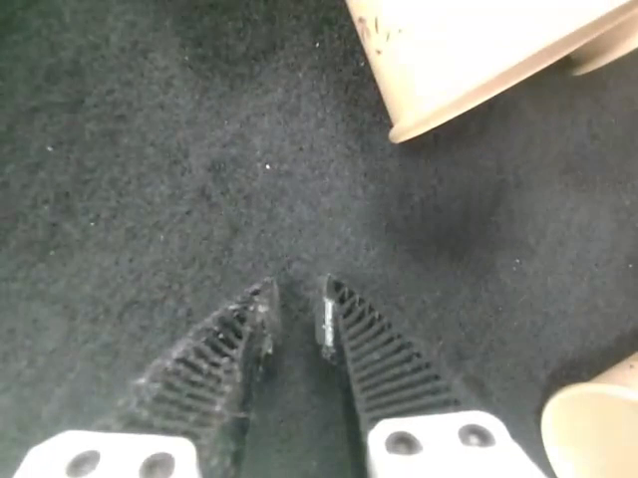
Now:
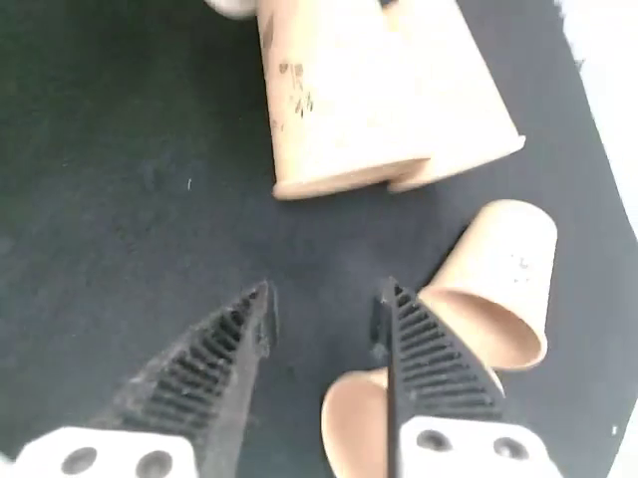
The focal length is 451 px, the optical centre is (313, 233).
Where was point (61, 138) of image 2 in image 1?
[68, 166]
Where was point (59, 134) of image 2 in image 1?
[64, 161]
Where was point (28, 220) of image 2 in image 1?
[59, 288]
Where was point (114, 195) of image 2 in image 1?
[160, 223]
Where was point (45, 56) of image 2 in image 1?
[15, 58]
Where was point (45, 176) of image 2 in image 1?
[63, 224]
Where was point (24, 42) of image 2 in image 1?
out of view
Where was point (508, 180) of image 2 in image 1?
out of view
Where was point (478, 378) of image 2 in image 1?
on the gripper
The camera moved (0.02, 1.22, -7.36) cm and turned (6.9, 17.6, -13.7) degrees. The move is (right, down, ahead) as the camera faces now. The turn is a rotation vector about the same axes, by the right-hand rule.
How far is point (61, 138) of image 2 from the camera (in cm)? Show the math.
Same point in image 1: (68, 166)
Lens distortion: small
With the camera's turn undone = (68, 166) rotated by (-6.9, -17.6, 13.7) degrees = (-121, 123)
Disparity in x = -121 − 61 = -182 px
Pixels from centre = -121 − 313 = -434 px
Depth = (focal length × move right − pixels from centre × move ahead) ÷ disparity = (451 × 0.02 − (-434) × (-7.36)) ÷ (-182) = (9.02 − 3194.24) ÷ (-182) = -3185.22 ÷ (-182) = 17.5 cm
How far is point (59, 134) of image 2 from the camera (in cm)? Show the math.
Same point in image 1: (64, 161)
Lens distortion: small
With the camera's turn undone = (64, 161) rotated by (-6.9, -17.6, 13.7) degrees = (-125, 116)
Disparity in x = -125 − 59 = -184 px
Pixels from centre = -125 − 313 = -438 px
Depth = (focal length × move right − pixels from centre × move ahead) ÷ disparity = (451 × 0.02 − (-438) × (-7.36)) ÷ (-184) = (9.02 − 3223.68) ÷ (-184) = -3214.66 ÷ (-184) = 17.5 cm
